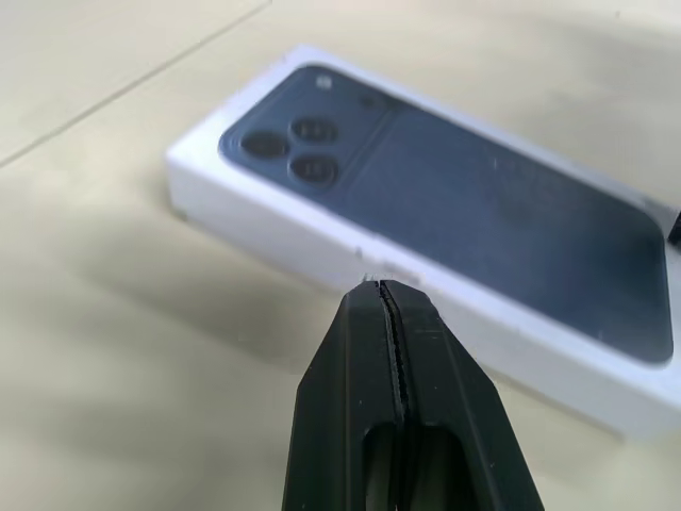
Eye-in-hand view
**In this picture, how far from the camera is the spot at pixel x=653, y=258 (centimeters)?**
14.2 centimeters

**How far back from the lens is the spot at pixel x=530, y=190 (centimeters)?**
15.2 centimeters

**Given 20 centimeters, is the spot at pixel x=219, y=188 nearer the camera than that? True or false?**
true

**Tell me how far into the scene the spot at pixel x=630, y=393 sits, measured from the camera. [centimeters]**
11.4 centimeters

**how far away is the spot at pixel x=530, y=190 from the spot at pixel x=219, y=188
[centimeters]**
10.9 centimeters

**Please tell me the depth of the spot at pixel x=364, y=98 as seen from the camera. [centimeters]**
16.7 centimeters

